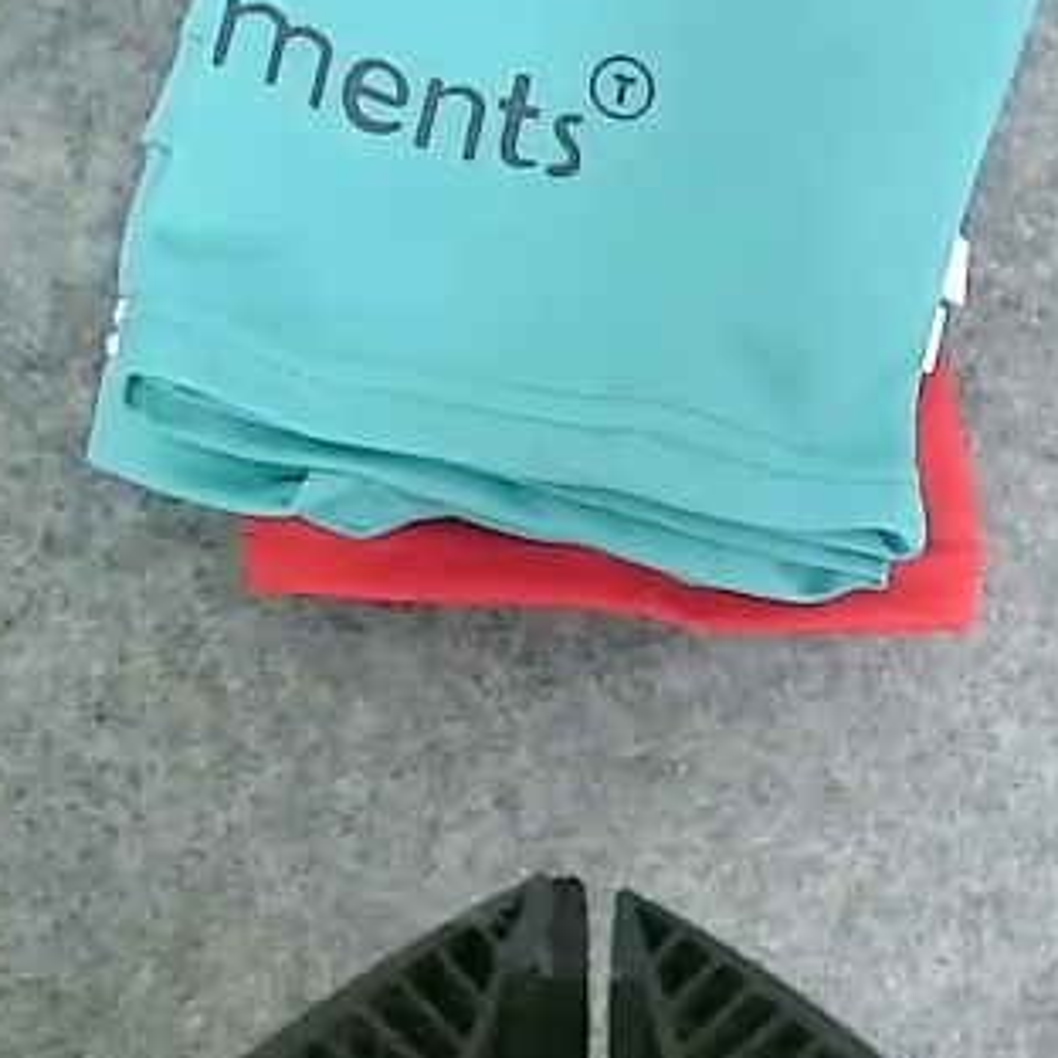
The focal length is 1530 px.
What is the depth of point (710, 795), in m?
0.32
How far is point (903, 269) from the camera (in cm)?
28.5
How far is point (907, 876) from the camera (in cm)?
33.4
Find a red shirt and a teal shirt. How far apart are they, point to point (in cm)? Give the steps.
Red shirt: pixel (428, 564), depth ≈ 27.3 cm
Teal shirt: pixel (598, 167), depth ≈ 27.3 cm
Gap in the image plane ≈ 7.7 cm
Depth gap = 27.3 - 27.3 = 0.0 cm
Straight-line distance = √(gap in the image plane² + depth gap²) = √(7.7² + 0.0²) = 7.7 cm
